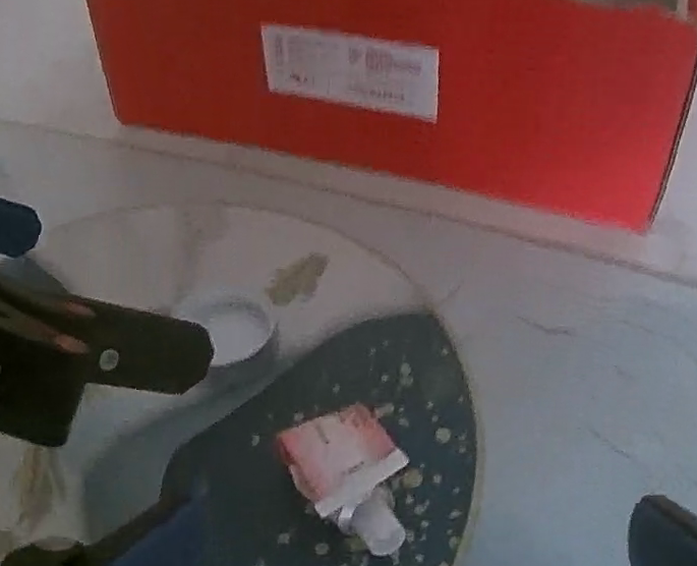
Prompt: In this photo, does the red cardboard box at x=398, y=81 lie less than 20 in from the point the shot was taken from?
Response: yes

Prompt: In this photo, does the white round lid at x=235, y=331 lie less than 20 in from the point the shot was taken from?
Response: yes

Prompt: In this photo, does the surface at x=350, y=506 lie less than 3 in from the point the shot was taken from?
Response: no

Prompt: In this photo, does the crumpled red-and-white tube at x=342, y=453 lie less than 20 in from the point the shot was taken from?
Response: yes

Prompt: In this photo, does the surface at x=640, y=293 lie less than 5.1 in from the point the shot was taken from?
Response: no

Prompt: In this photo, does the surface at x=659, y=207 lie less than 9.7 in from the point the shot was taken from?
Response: no

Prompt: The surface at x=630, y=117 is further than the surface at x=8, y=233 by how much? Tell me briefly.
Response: Roughly 2.0 in.

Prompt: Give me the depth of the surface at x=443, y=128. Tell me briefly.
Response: Looks like 12.4 in.

